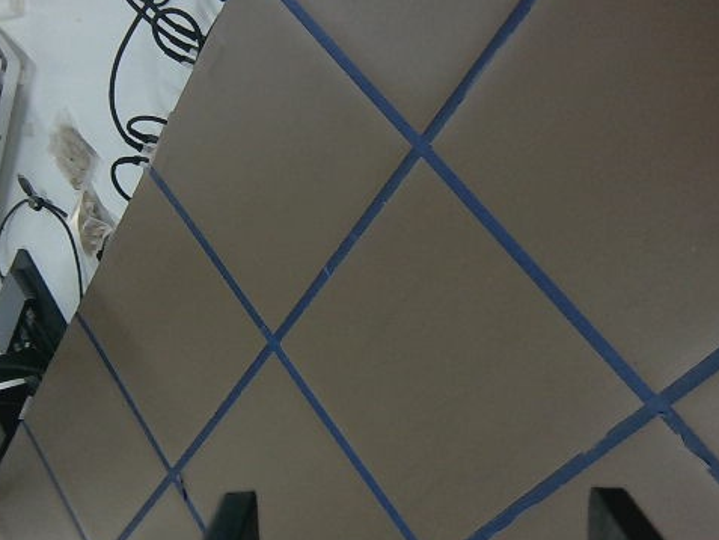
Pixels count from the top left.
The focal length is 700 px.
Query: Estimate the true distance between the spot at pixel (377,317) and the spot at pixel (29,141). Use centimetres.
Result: Best guess: 70.0 cm.
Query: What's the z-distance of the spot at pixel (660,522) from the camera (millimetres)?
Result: About 445 mm from the camera.
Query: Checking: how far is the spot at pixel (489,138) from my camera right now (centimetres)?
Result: Around 47.9 cm.
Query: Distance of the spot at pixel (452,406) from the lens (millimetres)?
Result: 530 mm.
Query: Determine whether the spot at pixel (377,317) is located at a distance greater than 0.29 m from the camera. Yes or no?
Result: yes
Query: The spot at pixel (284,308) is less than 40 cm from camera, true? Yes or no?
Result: no
